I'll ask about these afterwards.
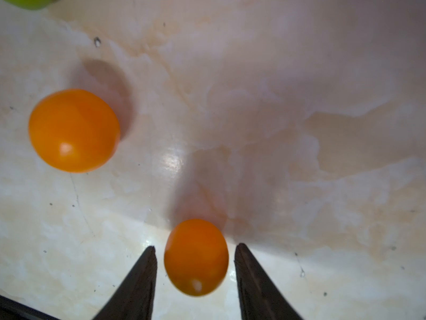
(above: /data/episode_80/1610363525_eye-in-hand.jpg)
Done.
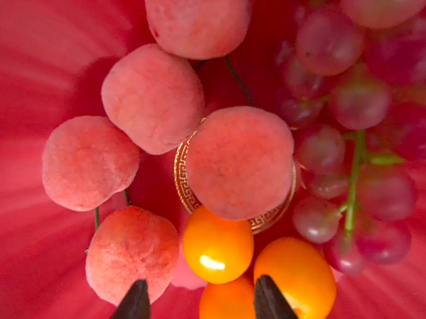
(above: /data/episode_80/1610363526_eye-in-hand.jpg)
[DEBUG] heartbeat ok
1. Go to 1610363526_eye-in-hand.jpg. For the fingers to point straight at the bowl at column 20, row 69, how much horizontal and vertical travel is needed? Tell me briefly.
Slide 3.0 inches left and 2.2 inches up.
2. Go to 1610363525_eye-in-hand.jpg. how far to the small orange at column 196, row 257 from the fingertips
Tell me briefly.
Estimated at 0.6 inches.
